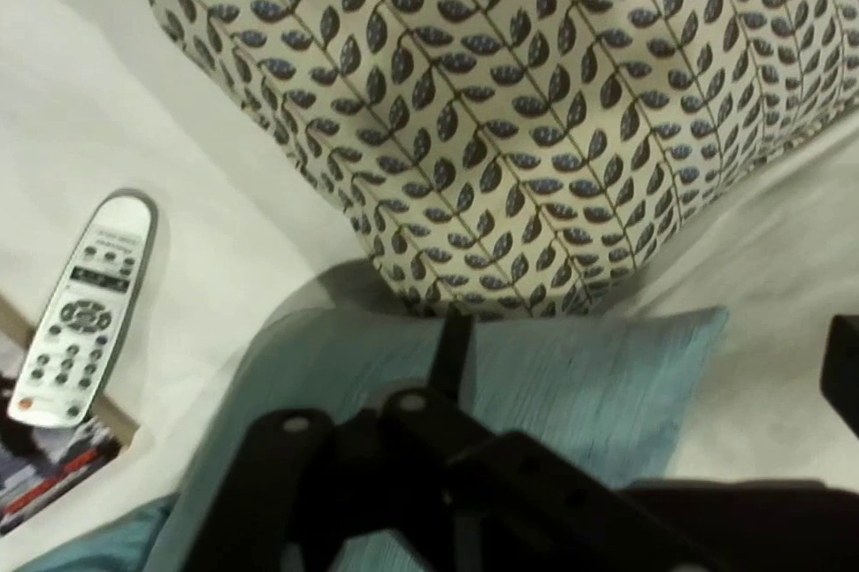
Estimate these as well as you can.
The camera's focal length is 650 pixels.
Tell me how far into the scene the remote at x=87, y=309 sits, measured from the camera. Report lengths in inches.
around 18 in
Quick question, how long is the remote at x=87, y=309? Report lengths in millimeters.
around 177 mm
